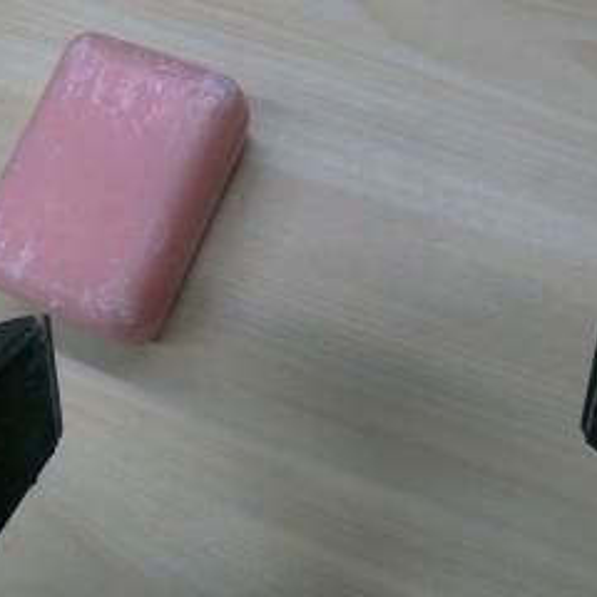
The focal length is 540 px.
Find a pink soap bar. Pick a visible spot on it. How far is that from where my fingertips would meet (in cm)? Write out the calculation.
Where the fingertips would meet: pixel (315, 329), depth ≈ 11.2 cm
Pink soap bar: pixel (88, 230), depth ≈ 13.7 cm
Forward = object depth - fingertip depth = 13.7 - 11.2 = 2.5 cm
Right of the fingertips ≈ -5.5 cm
Down from the fingertips ≈ -2.4 cm
Total distance = √(forward² + right² + down²) = √(2.5² + (-5.5)² + (-2.4)²) = 6.5 cm
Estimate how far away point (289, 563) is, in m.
0.14
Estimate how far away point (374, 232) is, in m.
0.16
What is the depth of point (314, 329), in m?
0.15
